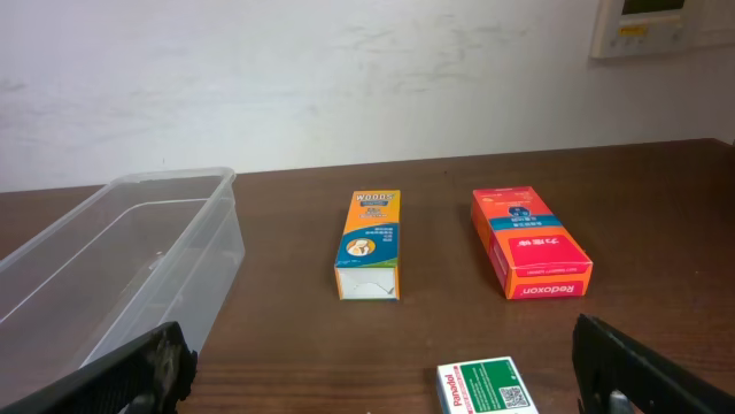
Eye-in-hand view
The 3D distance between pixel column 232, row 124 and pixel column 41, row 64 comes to 28.7 centimeters.
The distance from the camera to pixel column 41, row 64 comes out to 55.3 centimeters.
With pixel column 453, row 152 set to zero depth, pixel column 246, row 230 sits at -14.7 centimeters.
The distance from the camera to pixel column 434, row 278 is 36.5 centimeters.
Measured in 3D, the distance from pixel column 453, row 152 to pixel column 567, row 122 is 18.7 centimeters.
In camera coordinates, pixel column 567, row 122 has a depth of 59.5 centimeters.
